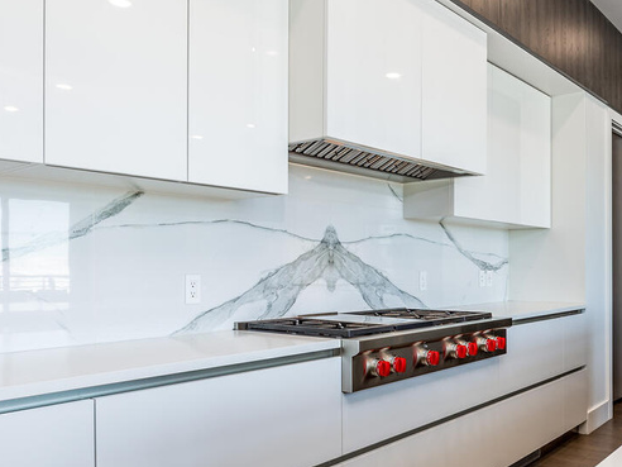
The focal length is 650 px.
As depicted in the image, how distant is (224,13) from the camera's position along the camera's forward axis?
2090 millimetres

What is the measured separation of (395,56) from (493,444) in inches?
70.0

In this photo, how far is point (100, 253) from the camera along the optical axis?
81.6 inches

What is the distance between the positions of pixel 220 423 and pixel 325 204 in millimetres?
1324

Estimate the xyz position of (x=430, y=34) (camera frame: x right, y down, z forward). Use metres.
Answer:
(0.51, -0.83, 2.71)

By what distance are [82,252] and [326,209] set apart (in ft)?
3.67

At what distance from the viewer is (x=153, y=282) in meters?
2.20

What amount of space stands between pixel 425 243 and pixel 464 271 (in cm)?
47

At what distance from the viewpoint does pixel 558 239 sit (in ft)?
13.5

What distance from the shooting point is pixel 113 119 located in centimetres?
180

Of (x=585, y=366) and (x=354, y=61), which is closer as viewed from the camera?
(x=354, y=61)

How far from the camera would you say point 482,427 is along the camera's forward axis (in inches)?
110

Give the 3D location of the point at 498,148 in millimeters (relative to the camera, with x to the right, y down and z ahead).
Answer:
(1072, -479, 3596)

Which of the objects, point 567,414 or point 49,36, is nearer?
point 49,36

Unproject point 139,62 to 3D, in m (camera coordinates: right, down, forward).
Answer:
(-0.46, -0.46, 1.86)

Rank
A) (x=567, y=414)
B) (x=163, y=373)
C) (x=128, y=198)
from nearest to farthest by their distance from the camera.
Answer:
1. (x=163, y=373)
2. (x=128, y=198)
3. (x=567, y=414)

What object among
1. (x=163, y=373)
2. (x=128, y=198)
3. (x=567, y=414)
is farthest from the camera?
(x=567, y=414)

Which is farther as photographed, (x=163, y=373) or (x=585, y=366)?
(x=585, y=366)

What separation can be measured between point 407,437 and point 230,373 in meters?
0.92

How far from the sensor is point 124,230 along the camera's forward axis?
2.13m

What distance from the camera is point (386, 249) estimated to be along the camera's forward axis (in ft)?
10.4

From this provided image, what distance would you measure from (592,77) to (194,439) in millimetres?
3540

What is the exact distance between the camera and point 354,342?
207cm
